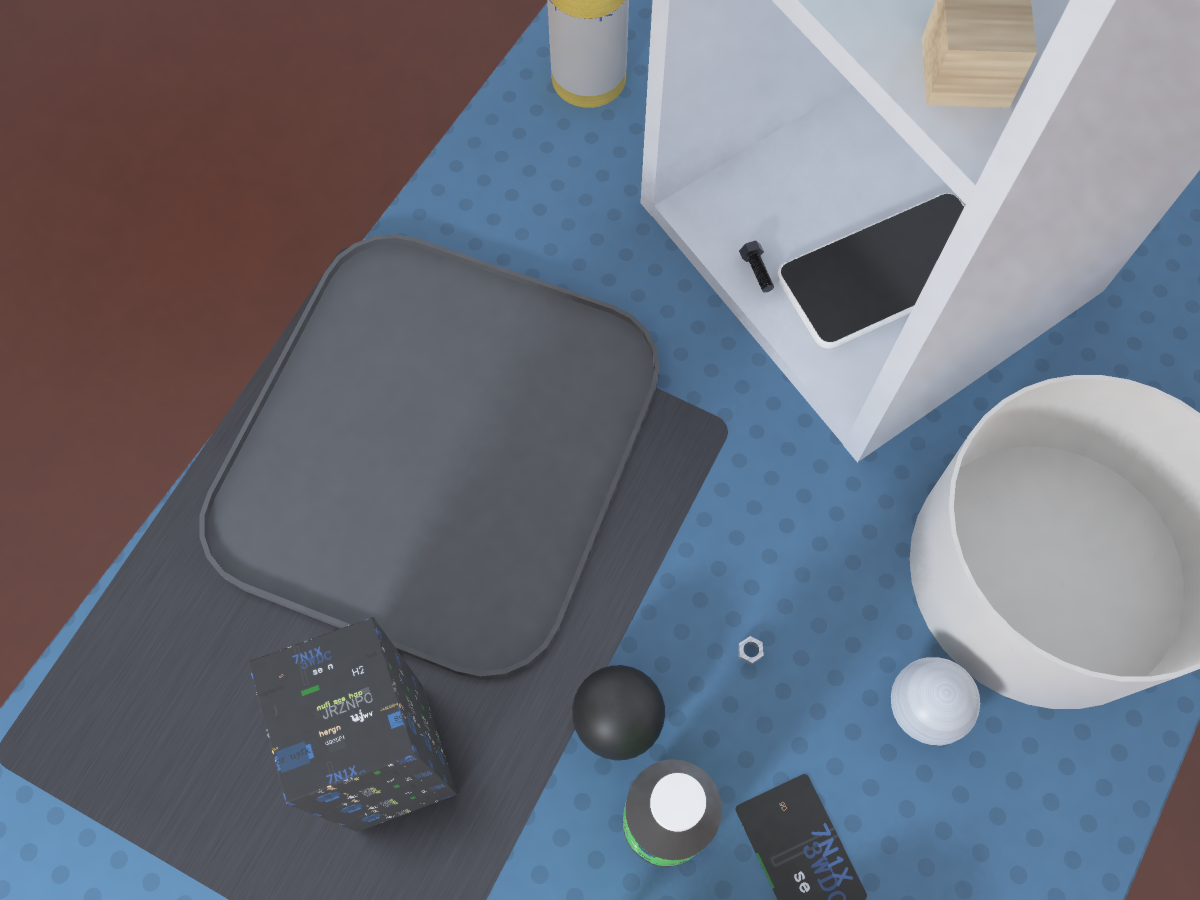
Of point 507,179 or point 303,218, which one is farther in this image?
point 303,218

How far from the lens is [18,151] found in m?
1.796

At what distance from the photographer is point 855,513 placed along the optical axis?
0.877m

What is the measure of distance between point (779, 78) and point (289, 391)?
434 mm

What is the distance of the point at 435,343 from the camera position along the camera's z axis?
922 millimetres

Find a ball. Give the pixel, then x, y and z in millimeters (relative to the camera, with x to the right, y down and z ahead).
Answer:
(618, 712), at (12, 165, 764)

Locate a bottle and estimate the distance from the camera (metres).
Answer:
[671, 813], 0.662 metres

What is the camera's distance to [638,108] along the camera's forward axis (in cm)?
100.5

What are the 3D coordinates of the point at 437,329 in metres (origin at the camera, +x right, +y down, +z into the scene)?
(-0.124, -0.092, 0.926)

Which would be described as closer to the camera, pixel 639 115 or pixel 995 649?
pixel 995 649

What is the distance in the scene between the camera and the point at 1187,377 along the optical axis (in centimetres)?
91.7

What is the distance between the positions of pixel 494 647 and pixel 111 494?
956mm

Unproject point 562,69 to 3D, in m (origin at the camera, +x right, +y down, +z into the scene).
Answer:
(-0.030, -0.304, 0.972)

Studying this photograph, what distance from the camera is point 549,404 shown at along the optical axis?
0.904 m

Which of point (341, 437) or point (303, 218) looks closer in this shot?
point (341, 437)

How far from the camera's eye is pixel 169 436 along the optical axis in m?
1.631

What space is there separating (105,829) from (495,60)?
136.7 centimetres

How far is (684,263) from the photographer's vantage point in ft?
3.122

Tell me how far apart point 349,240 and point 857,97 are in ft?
3.095
